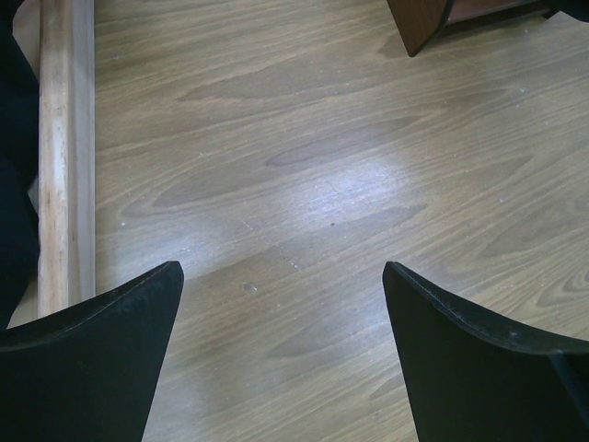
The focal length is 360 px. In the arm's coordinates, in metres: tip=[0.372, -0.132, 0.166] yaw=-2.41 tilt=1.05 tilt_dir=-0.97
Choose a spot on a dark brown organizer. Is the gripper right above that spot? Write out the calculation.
Dark brown organizer: pixel (424, 20)
Where the gripper would land: (251, 277)
Offset right in the picture ≈ 0.144 m
Offset up in the picture ≈ 0.219 m
Picture right, in the arm's axes = (cos(yaw), sin(yaw)) = (cos(-2.41), sin(-2.41)) = (-0.744, -0.668)
Picture up, in the arm's axes = (-sin(yaw), cos(yaw)) = (0.668, -0.744)
Move = offset right * picture right + offset up * picture up = 0.144 * (-0.744, -0.668) + 0.219 * (0.668, -0.744) = (0.039, -0.259) m
Target = tip + move = (0.372, -0.132) + (0.039, -0.259) = (0.411, -0.391) m
Length of the move = sqrt(0.039^2 + (-0.259)^2) = 0.262 m
Lined up (within 0.02 m)? 0.262 >= 0.02, so no
